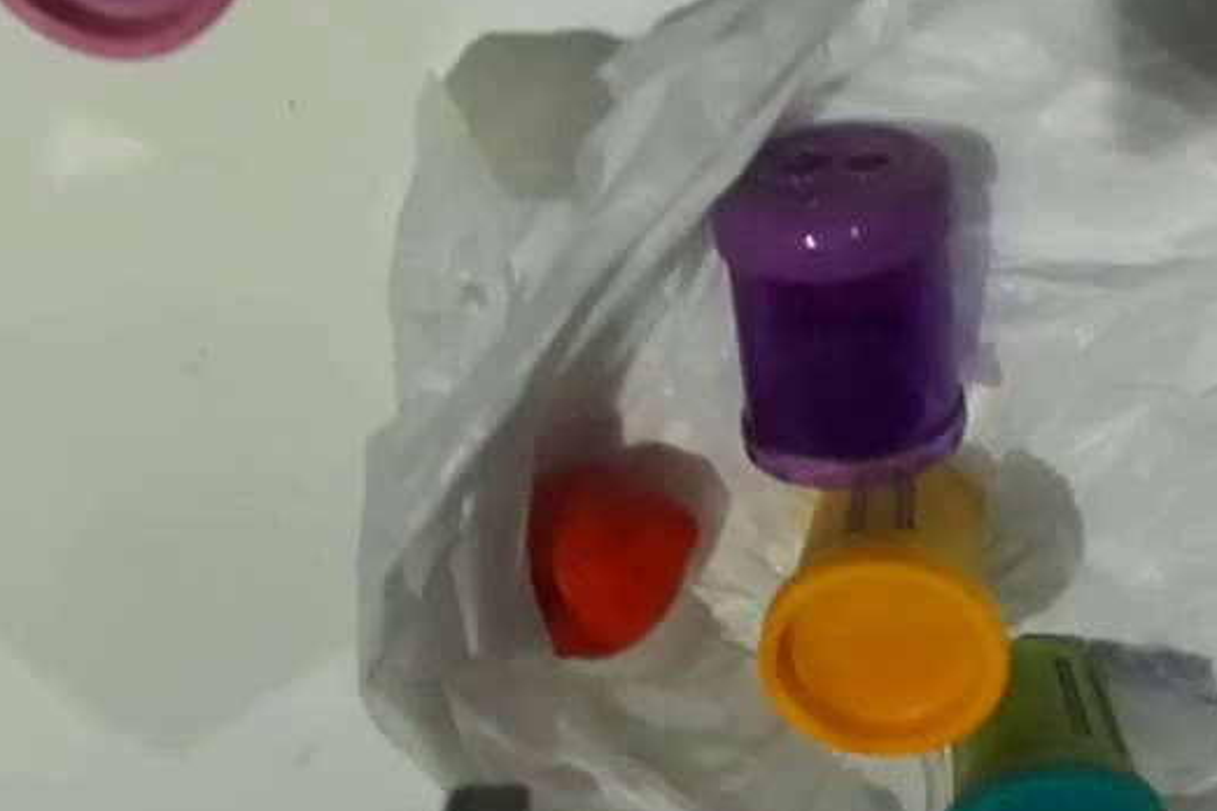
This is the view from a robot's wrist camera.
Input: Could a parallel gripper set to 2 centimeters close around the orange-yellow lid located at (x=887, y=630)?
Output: Nope.
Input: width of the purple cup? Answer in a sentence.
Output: The true width of the purple cup is 4.1 centimeters.
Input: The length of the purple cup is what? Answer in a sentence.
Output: The overall length of the purple cup works out to 6.7 centimeters.
